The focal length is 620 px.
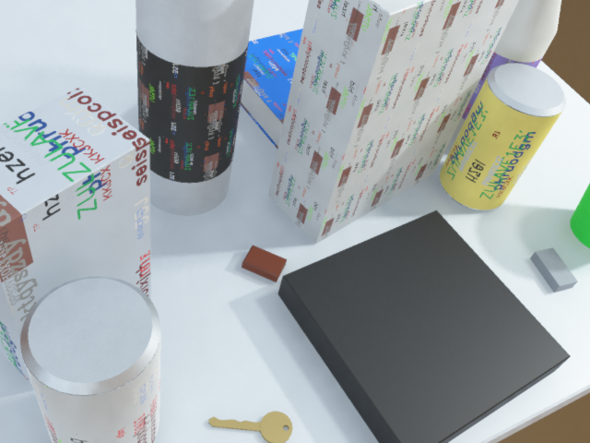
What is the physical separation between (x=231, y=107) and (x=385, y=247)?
0.163 metres

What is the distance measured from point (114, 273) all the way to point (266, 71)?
290 mm

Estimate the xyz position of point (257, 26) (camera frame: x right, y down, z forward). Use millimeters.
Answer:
(-43, -222, 708)

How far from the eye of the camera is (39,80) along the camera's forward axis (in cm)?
58.8

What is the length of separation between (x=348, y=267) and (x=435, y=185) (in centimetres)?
16.2

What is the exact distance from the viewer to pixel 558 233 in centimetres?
57.6

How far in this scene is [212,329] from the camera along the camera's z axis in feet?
1.480

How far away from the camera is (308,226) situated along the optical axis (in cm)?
51.5

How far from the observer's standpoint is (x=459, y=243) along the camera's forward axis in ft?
1.677

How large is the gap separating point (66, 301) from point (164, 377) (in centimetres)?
13.3

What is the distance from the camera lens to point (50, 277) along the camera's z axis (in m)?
0.338

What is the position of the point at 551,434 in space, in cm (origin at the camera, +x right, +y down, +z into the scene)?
(56.0, 46.3, 135.7)

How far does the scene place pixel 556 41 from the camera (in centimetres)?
244.5

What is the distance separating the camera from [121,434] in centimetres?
33.2

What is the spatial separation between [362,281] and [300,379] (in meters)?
0.087

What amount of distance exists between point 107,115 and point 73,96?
0.024m

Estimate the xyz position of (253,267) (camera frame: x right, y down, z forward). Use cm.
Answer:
(-3.3, 3.5, 48.2)

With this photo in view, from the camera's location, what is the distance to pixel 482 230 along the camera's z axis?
56.2cm
